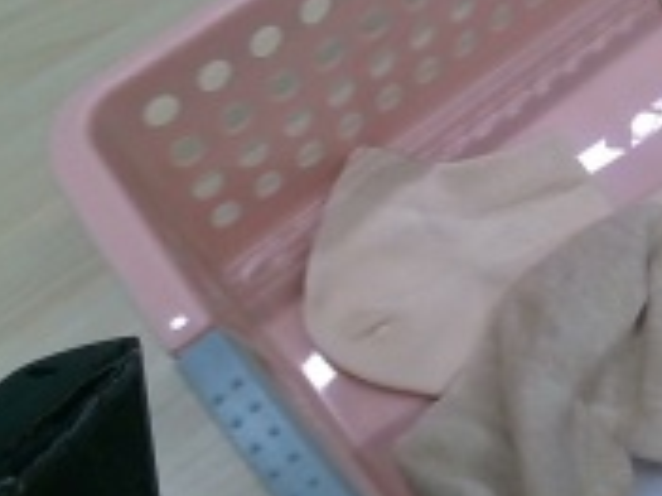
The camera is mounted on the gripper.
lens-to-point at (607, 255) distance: 20.9 centimetres
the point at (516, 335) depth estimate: 21.1 centimetres
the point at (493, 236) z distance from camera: 24.4 centimetres
